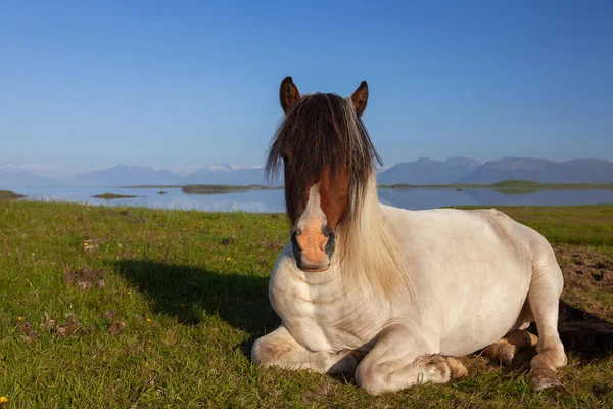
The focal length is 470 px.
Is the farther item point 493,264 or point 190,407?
point 493,264

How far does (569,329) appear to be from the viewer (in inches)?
199

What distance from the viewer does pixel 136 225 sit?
11484 mm

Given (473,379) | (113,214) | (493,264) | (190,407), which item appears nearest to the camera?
(190,407)

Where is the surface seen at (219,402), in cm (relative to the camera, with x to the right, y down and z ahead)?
(-61, 139, 333)

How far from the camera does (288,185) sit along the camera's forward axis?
133 inches

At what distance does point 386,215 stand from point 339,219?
1.23m

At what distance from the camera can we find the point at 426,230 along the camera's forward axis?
14.9 ft

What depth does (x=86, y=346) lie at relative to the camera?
4.34m

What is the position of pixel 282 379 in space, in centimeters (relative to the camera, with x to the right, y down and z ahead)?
(-19, 137, 369)

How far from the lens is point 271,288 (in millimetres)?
4082

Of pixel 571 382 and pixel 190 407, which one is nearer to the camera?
pixel 190 407

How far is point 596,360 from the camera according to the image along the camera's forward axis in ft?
14.9

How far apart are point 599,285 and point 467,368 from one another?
500cm

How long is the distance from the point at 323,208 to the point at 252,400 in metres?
1.49

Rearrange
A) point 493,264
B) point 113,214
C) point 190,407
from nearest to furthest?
point 190,407
point 493,264
point 113,214

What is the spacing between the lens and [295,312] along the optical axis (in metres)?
3.90

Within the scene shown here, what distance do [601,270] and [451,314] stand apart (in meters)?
6.49

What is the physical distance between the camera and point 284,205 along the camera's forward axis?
3715mm

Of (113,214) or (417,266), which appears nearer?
(417,266)

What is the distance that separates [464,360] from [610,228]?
15.3m

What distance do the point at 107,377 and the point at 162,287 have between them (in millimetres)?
2910

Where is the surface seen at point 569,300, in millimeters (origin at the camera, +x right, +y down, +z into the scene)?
(3856, 1400, 6934)
